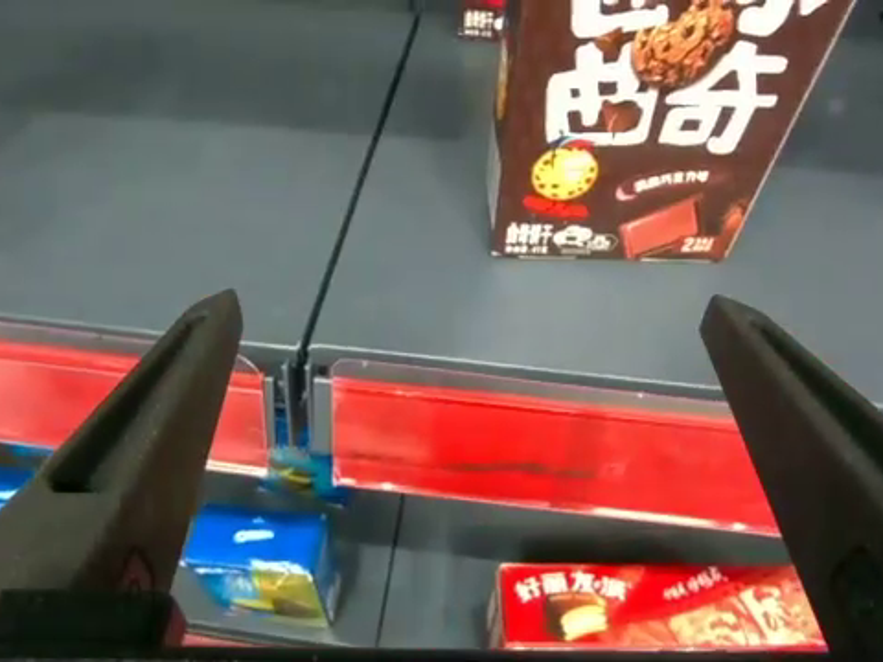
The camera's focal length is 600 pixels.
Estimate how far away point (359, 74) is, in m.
0.332
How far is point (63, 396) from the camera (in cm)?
21.2
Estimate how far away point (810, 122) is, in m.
0.301
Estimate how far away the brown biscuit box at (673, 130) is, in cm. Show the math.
Physical size ≈ 9.4 cm
Edge pixels: (495, 130), (788, 130)
Size in the image = 788 − 495 = 293 px
Distance from the camera = focal length × physical size ÷ size in the image = 600 × 9.4 ÷ 293 = 19.2 cm
